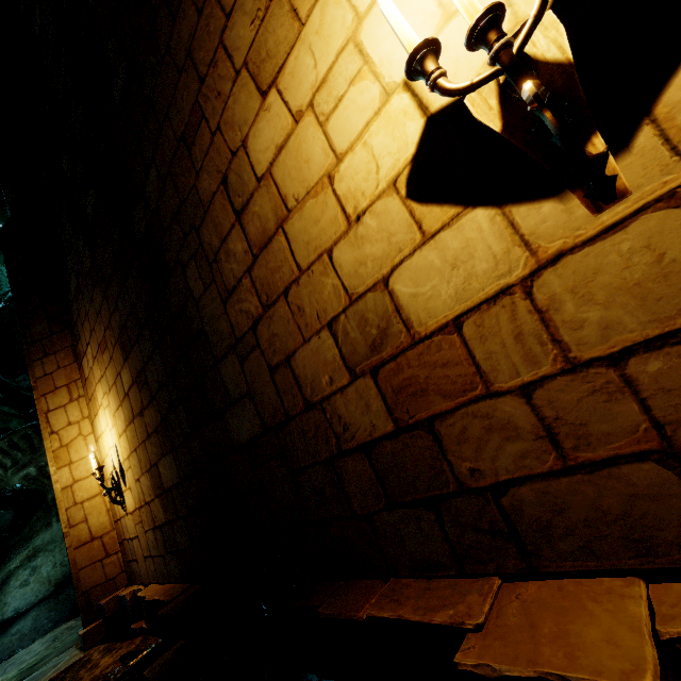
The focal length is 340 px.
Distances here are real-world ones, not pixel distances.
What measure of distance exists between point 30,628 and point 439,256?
38.3ft

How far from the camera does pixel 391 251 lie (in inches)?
60.1

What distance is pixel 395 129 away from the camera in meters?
1.44

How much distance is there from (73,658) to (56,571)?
4508 mm

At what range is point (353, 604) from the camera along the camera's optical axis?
5.53 ft

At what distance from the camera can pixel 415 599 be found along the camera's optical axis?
1.49 meters

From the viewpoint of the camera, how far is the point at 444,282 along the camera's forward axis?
1379mm

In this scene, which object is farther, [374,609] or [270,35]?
[270,35]

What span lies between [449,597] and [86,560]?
665 cm

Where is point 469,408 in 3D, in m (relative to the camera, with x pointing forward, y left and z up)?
(1.37, -0.52, -0.27)

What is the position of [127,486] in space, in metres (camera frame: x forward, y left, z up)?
(4.86, 3.04, -2.09)

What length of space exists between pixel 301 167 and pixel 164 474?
11.6 ft

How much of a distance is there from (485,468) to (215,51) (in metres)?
2.95

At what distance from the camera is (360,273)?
165cm

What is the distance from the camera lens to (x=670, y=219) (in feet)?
3.05

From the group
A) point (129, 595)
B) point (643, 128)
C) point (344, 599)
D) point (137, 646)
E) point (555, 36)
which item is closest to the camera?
point (643, 128)

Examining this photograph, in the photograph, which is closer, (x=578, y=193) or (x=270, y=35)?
(x=578, y=193)

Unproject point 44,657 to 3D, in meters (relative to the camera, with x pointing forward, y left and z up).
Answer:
(5.80, 5.05, -5.39)

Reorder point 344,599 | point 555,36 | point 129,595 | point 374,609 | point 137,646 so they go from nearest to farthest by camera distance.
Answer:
point 555,36, point 374,609, point 344,599, point 137,646, point 129,595

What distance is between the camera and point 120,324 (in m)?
4.25

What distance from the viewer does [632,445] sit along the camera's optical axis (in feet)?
3.42

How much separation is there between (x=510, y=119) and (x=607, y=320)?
0.72 m
